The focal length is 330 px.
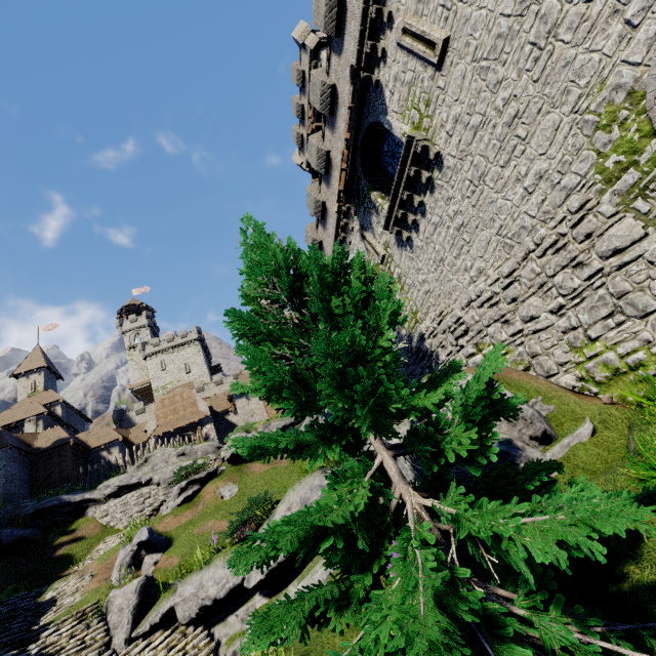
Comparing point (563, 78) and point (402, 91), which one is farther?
point (402, 91)

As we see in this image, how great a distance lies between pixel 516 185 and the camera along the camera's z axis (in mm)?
9430

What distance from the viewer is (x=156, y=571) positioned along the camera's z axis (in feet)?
45.2

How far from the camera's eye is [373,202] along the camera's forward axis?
53.1 ft

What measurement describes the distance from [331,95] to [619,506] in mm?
18058

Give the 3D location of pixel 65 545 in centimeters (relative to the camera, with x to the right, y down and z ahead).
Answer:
(-1649, 1367, 2058)

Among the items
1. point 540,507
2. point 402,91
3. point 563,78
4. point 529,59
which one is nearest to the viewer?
point 540,507

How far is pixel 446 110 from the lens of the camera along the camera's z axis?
10.8 meters

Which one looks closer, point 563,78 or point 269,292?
point 269,292

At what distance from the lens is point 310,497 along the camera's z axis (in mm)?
8938

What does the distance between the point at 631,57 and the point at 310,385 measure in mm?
9031

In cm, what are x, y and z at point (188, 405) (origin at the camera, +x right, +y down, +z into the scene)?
(-1569, 868, 3678)

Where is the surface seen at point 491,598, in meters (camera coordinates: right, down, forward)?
(1.68, 2.78, 3.38)

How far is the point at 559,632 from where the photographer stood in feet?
9.83

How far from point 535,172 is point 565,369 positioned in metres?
5.37

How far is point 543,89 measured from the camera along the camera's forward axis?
8.05 metres

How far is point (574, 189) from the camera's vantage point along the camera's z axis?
320 inches

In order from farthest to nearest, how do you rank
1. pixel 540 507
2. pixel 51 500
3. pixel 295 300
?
1. pixel 51 500
2. pixel 295 300
3. pixel 540 507

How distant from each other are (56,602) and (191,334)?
5457 centimetres

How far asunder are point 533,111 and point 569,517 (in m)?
9.86

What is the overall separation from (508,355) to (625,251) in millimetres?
4195

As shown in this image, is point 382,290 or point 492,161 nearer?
point 382,290

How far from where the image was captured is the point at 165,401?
3684cm
